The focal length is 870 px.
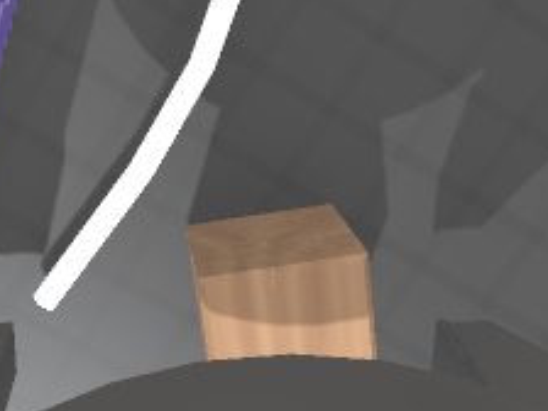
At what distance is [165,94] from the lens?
0.512ft

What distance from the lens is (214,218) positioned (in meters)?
0.165

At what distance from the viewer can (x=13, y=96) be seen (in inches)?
5.96

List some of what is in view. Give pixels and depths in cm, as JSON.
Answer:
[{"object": "block", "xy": [282, 287], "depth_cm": 14.1}]

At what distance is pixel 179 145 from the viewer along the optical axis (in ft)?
0.523
